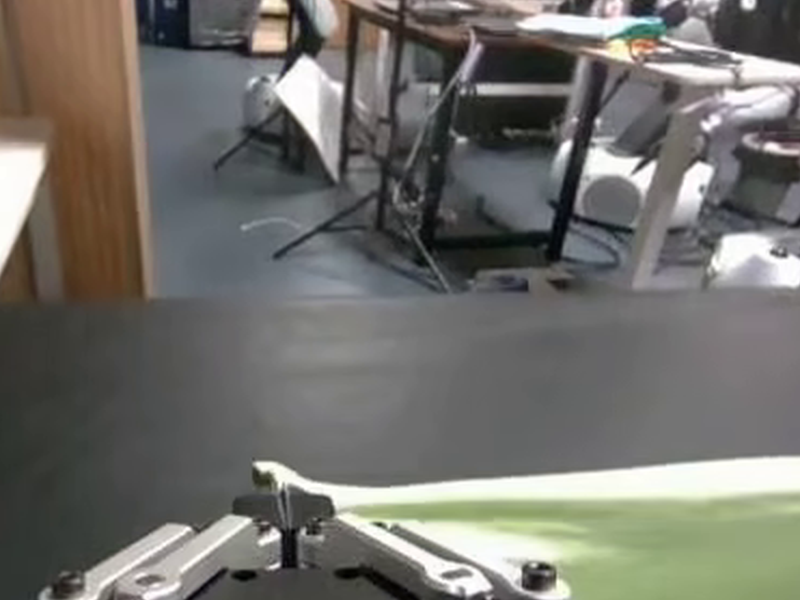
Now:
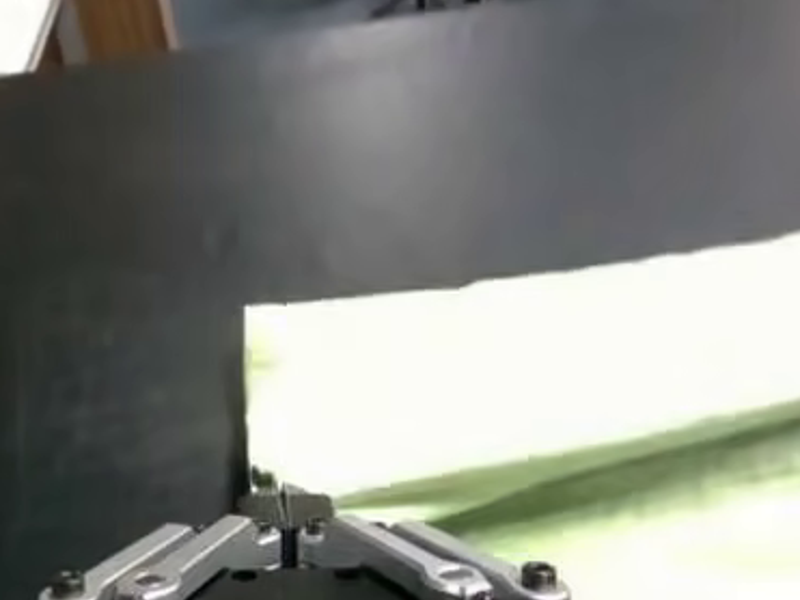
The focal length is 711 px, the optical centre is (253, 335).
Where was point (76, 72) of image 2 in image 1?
[45, 311]
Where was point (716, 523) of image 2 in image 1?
out of view
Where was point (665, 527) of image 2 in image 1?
out of view
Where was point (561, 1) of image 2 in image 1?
[556, 301]
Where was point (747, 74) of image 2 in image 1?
[758, 426]
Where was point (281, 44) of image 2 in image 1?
[270, 310]
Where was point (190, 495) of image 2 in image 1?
out of view
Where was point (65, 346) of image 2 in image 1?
out of view
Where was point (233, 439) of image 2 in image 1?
out of view
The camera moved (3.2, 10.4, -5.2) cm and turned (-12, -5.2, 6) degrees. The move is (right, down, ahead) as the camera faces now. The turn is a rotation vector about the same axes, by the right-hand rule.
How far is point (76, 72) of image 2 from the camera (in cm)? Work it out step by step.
In image 1: (45, 311)
Lens distortion: small
Without the rotation = (45, 311) rotated by (12, 5.2, -6) degrees = (100, 180)
Shift in y = 180 − 72 = 108 px
Pixels from centre = 180 − 335 = -155 px
Depth = (focal length × move down − pixels from centre × move ahead) / shift = (711 × 10.4 − (-155) × (-5.2)) / 108 = (7394.4 − 806) / 108 = 6588.4 / 108 = 61.0 cm
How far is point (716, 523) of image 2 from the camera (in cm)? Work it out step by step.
In image 1: out of view, so can't triangulate
Depth ≈ 25.0 cm
